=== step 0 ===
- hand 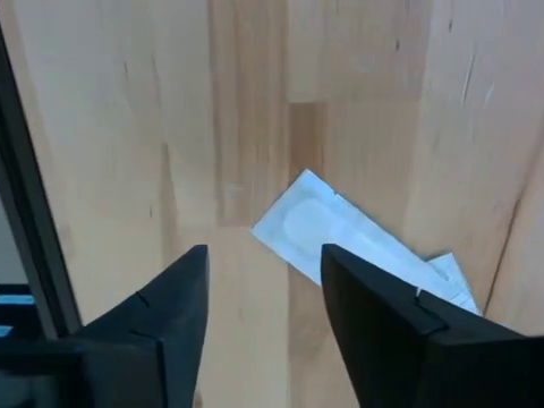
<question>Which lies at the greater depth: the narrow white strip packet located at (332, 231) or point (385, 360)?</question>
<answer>narrow white strip packet located at (332, 231)</answer>
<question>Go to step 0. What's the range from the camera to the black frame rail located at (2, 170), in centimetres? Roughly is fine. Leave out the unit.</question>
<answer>13</answer>
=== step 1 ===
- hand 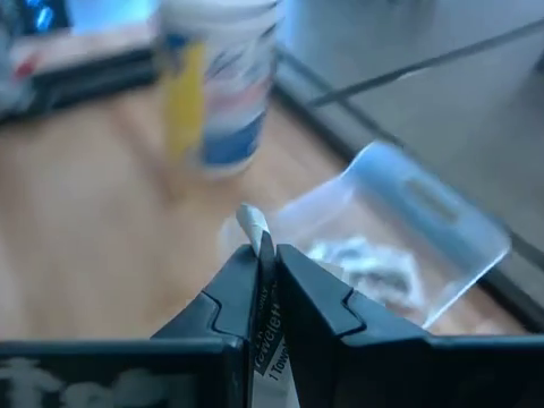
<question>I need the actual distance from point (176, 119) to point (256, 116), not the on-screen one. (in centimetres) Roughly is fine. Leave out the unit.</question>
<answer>8</answer>
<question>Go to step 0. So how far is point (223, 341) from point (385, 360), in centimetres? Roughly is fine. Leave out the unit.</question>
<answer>11</answer>
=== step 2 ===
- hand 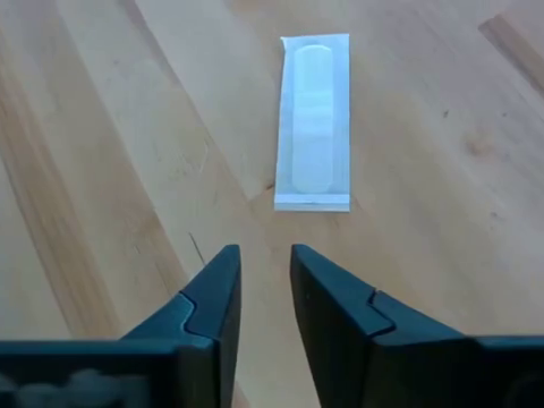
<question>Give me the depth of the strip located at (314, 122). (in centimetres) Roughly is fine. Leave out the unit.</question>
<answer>18</answer>
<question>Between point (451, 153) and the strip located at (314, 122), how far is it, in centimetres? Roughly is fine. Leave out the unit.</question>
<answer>6</answer>
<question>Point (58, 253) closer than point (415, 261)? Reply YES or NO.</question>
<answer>NO.</answer>
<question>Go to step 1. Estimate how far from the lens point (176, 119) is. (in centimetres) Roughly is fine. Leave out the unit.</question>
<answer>35</answer>
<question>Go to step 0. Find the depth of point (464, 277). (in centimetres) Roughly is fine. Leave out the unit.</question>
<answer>15</answer>
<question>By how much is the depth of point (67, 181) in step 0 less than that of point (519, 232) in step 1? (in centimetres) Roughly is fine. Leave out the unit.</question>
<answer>143</answer>
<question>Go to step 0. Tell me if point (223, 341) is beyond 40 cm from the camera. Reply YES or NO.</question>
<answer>NO.</answer>
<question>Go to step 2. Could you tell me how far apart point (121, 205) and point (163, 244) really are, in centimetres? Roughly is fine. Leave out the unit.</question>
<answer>3</answer>
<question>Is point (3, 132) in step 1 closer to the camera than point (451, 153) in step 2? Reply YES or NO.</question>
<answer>NO.</answer>
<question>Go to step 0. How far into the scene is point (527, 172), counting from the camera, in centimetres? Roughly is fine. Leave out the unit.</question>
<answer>14</answer>
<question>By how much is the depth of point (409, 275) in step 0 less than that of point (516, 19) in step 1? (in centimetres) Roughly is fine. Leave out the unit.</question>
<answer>284</answer>
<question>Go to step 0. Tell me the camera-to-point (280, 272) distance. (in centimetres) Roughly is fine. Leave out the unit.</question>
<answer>15</answer>
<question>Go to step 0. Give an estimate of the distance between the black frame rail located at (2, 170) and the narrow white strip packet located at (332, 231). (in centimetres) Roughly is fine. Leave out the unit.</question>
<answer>13</answer>
